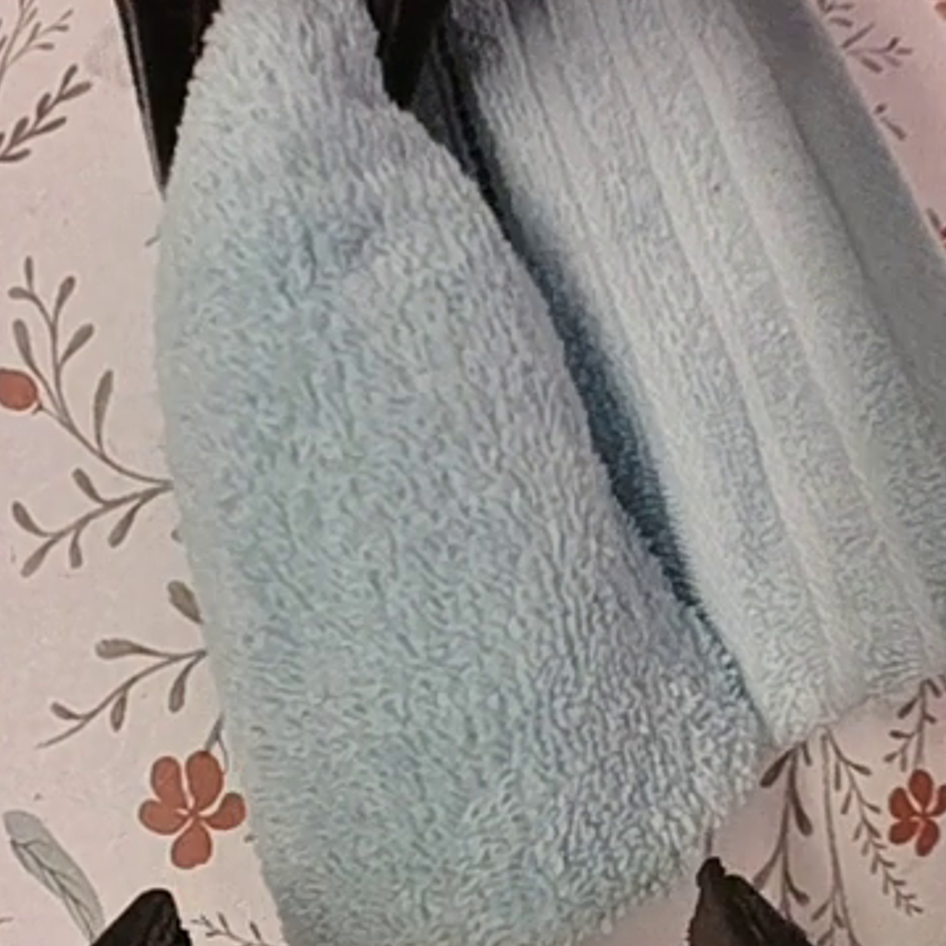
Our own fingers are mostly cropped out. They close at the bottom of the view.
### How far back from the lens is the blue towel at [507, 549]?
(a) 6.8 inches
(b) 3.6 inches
b

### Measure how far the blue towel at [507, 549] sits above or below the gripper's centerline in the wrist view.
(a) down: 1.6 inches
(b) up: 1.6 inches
b

